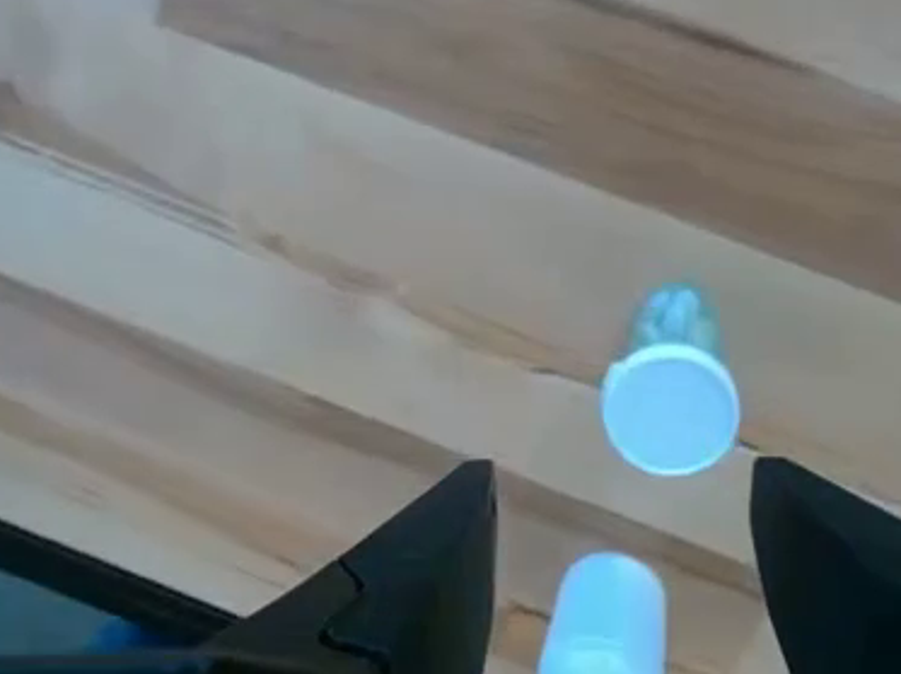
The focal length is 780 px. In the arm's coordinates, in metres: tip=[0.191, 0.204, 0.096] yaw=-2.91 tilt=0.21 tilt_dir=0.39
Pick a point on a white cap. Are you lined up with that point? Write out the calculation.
White cap: pixel (667, 392)
Where the gripper would land: (664, 367)
Gap right in the picture ~ 0.002 m
Gap up in the picture ~ -0.006 m
Picture right, in the arm's axes = (cos(yaw), sin(yaw)) = (cos(-2.91), sin(-2.91)) = (-0.973, -0.230)
Picture up, in the arm's axes = (-sin(yaw), cos(yaw)) = (0.230, -0.973)
Move = gap right * picture right + gap up * picture up = 0.002 * (-0.973, -0.230) + (-0.006) * (0.230, -0.973) = (-0.003, 0.005) m
Goal = tip + move = (0.191, 0.204) + (-0.003, 0.005) = (0.188, 0.209) m
Length of the move = sqrt((-0.003)**2 + 0.005**2) = 0.006 m
Lined up (within 0.02 m)? 0.006 < 0.02, so yes
